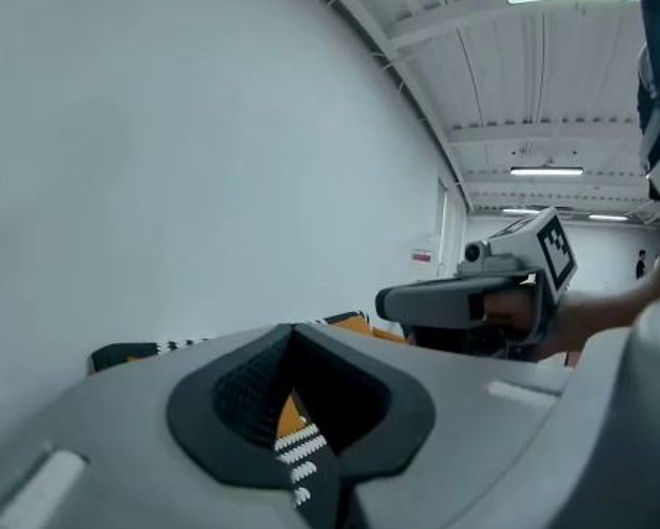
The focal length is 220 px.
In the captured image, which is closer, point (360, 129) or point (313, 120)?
point (313, 120)

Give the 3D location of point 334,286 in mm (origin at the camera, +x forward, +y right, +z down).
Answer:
(1354, 28, 133)

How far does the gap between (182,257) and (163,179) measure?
0.273 meters

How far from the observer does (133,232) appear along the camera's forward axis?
51.7 centimetres

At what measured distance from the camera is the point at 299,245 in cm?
108.5

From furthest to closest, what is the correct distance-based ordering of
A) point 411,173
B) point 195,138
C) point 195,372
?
point 411,173 > point 195,138 > point 195,372

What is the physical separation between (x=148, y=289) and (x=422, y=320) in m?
0.771

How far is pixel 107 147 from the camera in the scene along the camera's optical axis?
1.277ft

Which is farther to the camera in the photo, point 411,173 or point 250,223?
point 411,173

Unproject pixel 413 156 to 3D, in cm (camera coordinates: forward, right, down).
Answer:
(221.9, 96.3, -115.8)

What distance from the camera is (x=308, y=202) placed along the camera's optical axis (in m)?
1.092

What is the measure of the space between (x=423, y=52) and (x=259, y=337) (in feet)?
8.428

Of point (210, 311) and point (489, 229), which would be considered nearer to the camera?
point (210, 311)

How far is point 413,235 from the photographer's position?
91.55 inches

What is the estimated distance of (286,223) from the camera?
0.998m

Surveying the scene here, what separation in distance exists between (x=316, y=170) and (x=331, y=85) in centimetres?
60.5

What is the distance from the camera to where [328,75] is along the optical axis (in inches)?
41.84

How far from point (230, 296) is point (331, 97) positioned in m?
1.260

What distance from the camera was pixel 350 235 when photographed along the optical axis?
1426 mm

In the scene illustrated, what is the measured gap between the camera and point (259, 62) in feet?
2.309

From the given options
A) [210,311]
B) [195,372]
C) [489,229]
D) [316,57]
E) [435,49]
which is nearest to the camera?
[195,372]

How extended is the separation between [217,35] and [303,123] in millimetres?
591

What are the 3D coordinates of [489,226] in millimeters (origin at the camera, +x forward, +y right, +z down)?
(4430, 3552, -690)
